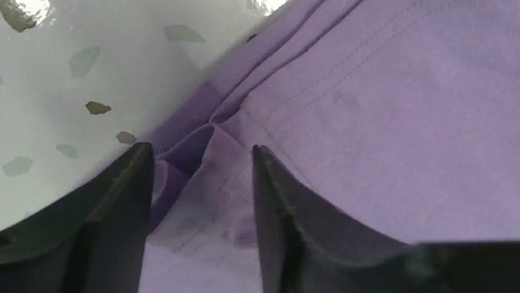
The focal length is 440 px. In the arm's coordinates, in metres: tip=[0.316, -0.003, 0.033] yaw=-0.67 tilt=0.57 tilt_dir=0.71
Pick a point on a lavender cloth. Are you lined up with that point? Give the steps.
Lavender cloth: at (412, 87)
Going straight down, the gripper lands at: (198, 136)
Offset right in the picture ≈ 0.088 m
Offset up in the picture ≈ 0.015 m
Picture right, in the arm's axes = (cos(yaw), sin(yaw)) = (cos(-0.67), sin(-0.67)) = (0.784, -0.621)
Picture up, in the arm's axes = (-sin(yaw), cos(yaw)) = (0.621, 0.784)
Move = offset right · picture right + offset up · picture up = 0.088 · (0.784, -0.621) + 0.015 · (0.621, 0.784) = (0.078, -0.043) m
Goal = tip + move = (0.316, -0.003) + (0.078, -0.043) = (0.394, -0.046) m
Distance to move = √(0.078² + (-0.043)²) = 0.089 m
Lined up (within 0.02 m)? 0.089 ≥ 0.02, so no
